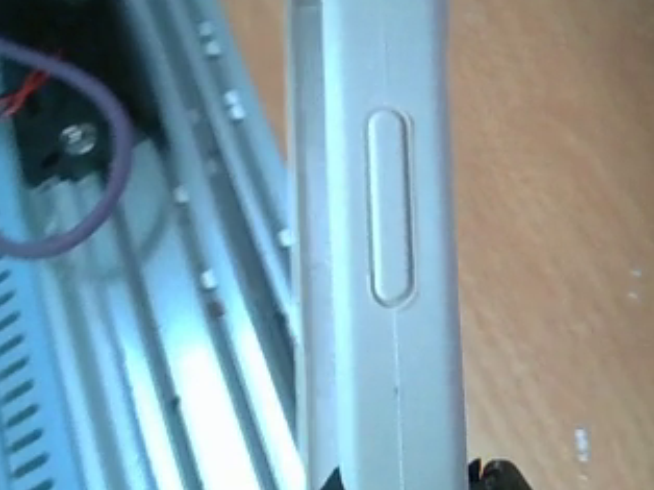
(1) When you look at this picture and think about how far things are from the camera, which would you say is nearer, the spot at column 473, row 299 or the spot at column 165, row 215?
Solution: Pretty sure it's the spot at column 473, row 299.
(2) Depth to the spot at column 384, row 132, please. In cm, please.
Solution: It's roughly 7.7 centimetres from the lens.
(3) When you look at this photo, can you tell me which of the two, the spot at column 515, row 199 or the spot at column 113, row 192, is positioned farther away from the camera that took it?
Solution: It would be the spot at column 113, row 192.
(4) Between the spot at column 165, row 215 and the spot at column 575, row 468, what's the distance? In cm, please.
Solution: Roughly 20.0 centimetres in a straight line.
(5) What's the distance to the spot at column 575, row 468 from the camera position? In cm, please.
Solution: Maybe 26.2 centimetres.
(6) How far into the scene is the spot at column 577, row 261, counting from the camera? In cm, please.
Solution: It's about 28.1 centimetres away.
